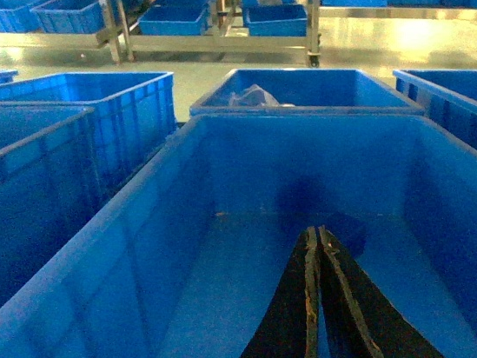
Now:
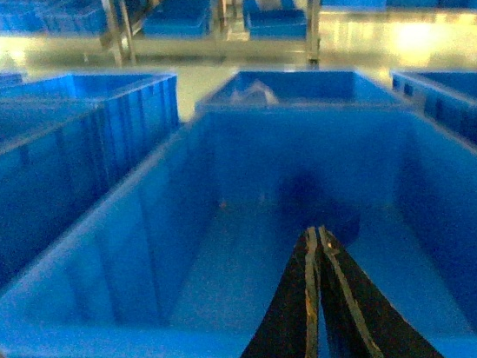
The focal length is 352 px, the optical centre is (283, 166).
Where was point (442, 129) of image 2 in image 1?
[455, 138]
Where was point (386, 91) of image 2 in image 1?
[391, 93]
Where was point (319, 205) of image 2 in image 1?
[321, 215]
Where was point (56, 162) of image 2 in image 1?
[40, 173]
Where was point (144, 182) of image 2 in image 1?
[129, 204]
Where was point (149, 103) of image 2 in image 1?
[143, 105]
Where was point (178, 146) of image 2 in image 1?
[169, 158]
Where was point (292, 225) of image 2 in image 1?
[293, 237]
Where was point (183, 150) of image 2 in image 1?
[175, 162]
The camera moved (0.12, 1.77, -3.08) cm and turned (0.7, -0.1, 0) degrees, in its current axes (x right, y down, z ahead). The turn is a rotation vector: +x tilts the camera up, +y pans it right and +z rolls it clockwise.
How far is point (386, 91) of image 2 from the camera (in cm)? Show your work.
Match in image 1: (391, 93)
Lens distortion: small
Without the rotation = (391, 93) rotated by (-0.7, 0.1, 0) degrees = (391, 97)
Shift in y = 97 − 91 = 6 px, too small to triangulate
Depth ≈ 66.6 cm
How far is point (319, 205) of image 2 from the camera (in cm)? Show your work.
Match in image 1: (321, 215)
Lens distortion: small
Without the rotation = (321, 215) rotated by (-0.7, 0.1, 0) degrees = (322, 219)
Shift in y = 219 − 205 = 14 px
Pixels from centre = 219 − 166 = 53 px
Depth = (focal length × move down − pixels from centre × move ahead) ÷ shift = (352 × 1.77 − 53 × (-3.08)) ÷ 14 = (623.04 − (-163.24)) ÷ 14 = 786.28 ÷ 14 = 56.2 cm
